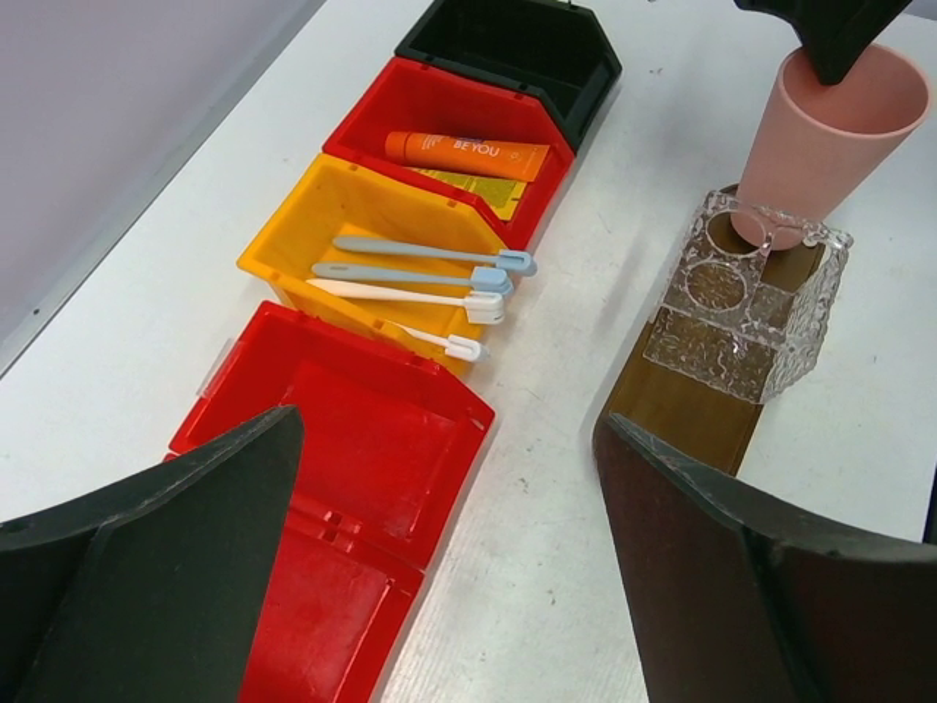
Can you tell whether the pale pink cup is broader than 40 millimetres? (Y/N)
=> Y
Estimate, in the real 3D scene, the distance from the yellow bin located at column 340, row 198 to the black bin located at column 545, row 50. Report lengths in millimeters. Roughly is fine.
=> 259 millimetres
